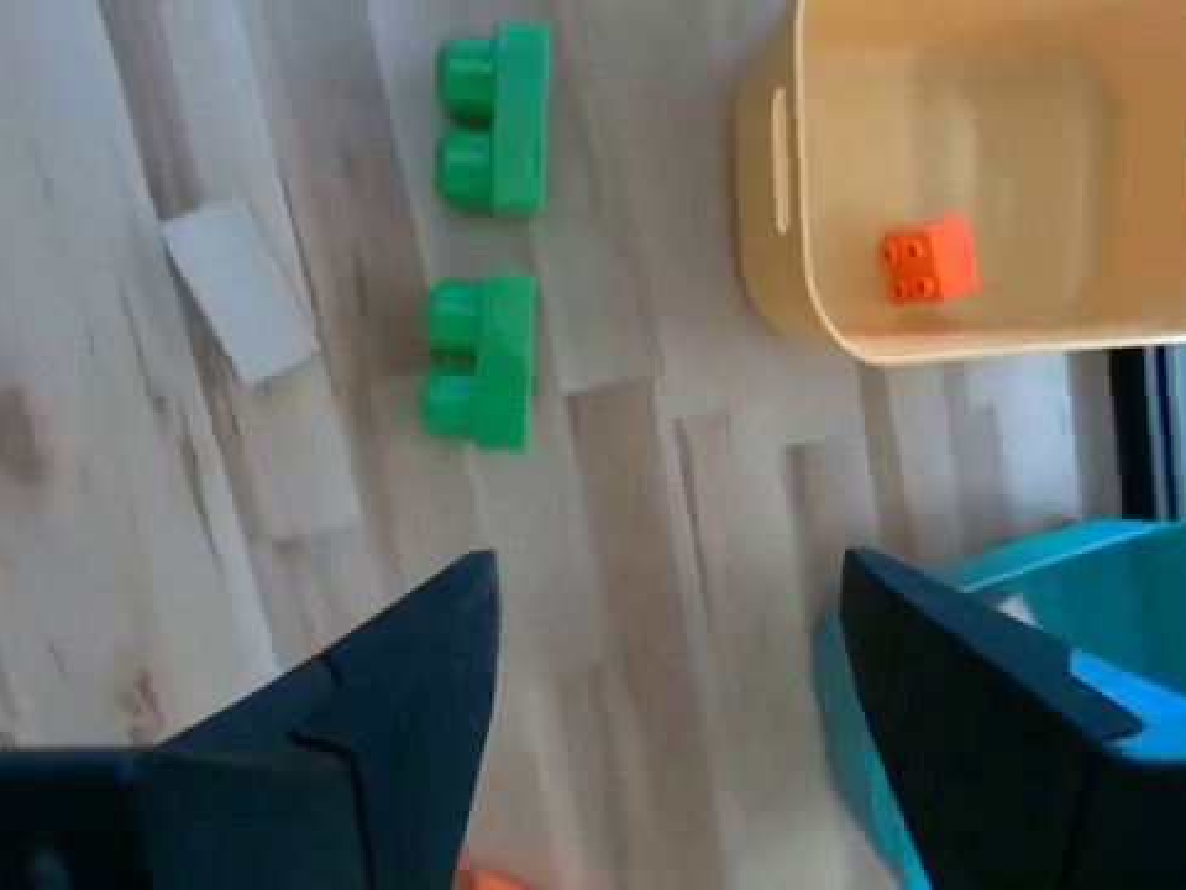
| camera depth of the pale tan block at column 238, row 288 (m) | 0.281 |
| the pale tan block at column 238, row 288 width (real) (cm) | 3.0 |
